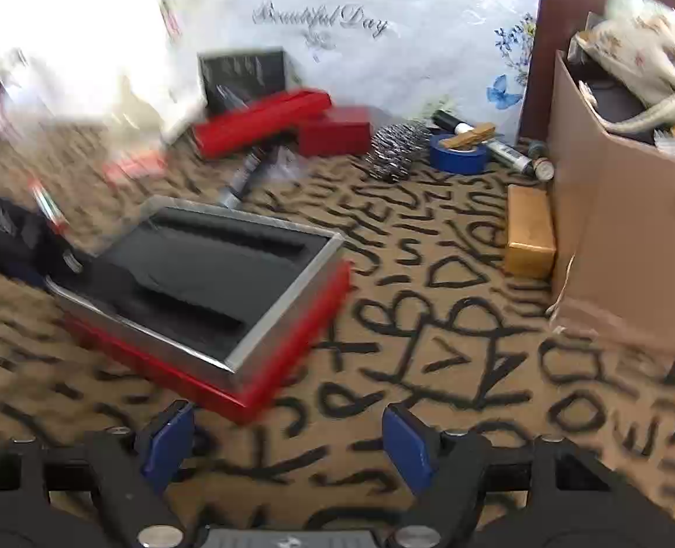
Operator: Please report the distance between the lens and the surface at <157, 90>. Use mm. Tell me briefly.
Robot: Estimated at 597 mm.
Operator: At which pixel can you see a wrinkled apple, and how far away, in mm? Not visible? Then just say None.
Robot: None
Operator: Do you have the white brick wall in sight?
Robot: no
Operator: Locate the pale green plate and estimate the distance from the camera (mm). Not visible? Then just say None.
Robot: None
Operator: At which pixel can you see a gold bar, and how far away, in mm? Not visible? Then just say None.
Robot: <530, 230>, 267 mm
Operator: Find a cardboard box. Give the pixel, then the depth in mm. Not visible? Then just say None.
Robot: <641, 253>, 180 mm
